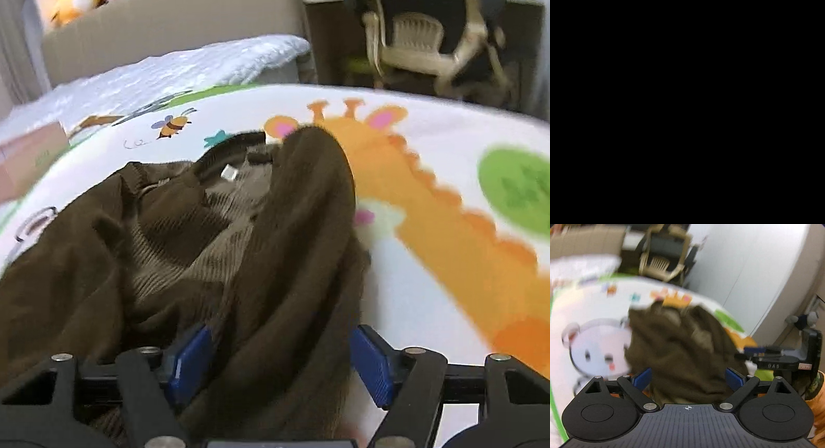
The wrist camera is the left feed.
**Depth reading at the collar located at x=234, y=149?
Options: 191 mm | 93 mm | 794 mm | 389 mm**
389 mm

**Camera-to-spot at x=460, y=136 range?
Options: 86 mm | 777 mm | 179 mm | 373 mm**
373 mm

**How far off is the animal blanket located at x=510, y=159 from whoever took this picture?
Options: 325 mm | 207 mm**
325 mm

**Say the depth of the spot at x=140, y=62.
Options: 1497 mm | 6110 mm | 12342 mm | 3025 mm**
1497 mm

